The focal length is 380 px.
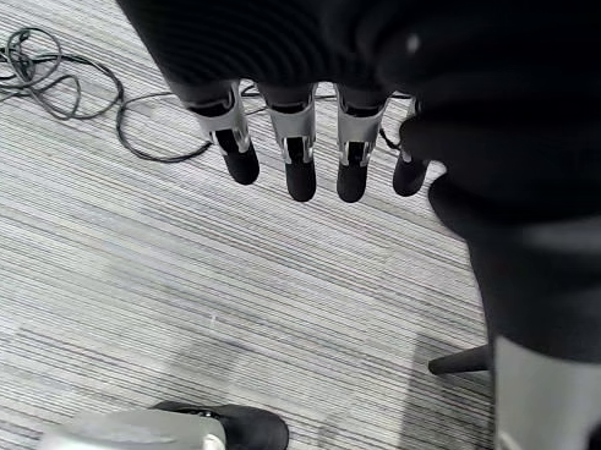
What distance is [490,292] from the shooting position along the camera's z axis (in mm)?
60

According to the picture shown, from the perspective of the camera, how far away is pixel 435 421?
0.501 m

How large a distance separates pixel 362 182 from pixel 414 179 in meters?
0.028

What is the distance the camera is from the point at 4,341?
1.577 feet

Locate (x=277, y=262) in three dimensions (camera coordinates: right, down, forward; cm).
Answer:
(-3.4, 5.8, 56.7)

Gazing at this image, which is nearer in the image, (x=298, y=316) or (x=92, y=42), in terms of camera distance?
(x=298, y=316)

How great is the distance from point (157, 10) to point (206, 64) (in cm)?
1.3

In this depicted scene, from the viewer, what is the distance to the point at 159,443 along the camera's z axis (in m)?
0.245

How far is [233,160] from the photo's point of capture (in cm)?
16.2

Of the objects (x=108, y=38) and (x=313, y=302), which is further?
(x=108, y=38)

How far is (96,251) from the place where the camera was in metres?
0.536

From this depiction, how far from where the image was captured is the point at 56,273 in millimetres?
519

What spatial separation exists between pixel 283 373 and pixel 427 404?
21.3 cm

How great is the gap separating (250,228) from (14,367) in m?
0.333

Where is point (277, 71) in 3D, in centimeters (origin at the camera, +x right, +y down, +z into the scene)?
(-0.5, -3.1, 8.1)

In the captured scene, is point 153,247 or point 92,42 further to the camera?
point 92,42

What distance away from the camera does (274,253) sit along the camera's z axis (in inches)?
22.51
